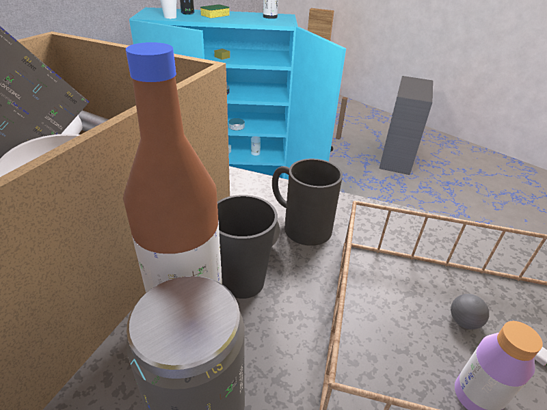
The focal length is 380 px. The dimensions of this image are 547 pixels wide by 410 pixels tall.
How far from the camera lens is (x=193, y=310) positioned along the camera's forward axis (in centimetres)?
27.6

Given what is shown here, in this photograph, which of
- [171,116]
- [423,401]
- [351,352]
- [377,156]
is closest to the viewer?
[171,116]

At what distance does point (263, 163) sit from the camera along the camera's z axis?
2066mm

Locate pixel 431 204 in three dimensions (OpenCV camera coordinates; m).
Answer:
(0.895, -0.002, 2.143)

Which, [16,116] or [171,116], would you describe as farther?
[16,116]

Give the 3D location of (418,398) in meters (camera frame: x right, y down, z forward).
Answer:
(0.143, 0.192, 0.374)

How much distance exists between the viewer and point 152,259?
316 mm

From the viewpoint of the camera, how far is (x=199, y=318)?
10.67 inches

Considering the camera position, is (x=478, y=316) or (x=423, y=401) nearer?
(x=423, y=401)

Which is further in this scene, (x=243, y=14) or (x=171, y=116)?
(x=243, y=14)

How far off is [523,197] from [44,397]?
2549 millimetres

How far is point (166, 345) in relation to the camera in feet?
0.831

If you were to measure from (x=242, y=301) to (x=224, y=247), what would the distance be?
0.092m

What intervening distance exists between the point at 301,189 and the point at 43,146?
316 millimetres

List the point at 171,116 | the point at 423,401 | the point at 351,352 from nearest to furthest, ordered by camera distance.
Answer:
the point at 171,116
the point at 423,401
the point at 351,352

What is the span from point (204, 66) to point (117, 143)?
0.650 ft

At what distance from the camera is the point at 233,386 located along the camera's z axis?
287mm

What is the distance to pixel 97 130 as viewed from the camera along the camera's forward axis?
326mm

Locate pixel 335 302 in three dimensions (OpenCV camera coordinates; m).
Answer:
(0.075, 0.118, 0.459)

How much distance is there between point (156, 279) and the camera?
33.1 centimetres

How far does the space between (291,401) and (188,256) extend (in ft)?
0.589

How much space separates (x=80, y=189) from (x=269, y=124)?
178.2 cm

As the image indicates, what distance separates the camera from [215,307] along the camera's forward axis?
0.279 meters
